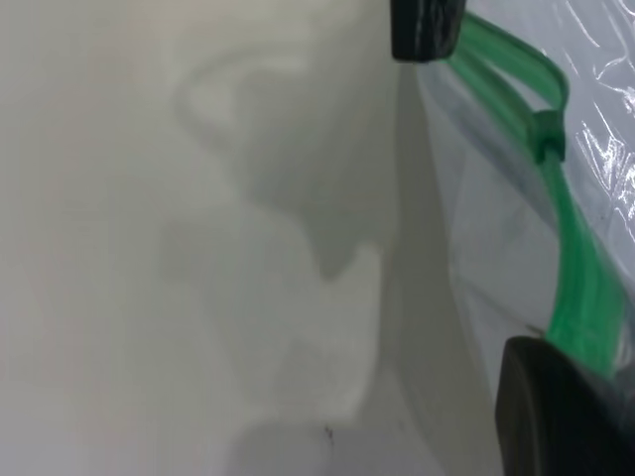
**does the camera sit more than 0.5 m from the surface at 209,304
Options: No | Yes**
No

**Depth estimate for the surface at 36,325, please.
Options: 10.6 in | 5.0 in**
10.6 in

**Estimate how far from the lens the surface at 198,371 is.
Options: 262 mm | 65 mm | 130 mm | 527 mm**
262 mm

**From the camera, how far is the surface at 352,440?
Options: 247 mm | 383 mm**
247 mm

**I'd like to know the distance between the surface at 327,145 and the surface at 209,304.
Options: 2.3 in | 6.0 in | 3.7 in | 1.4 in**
3.7 in

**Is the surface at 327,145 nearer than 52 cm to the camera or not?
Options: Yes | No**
Yes

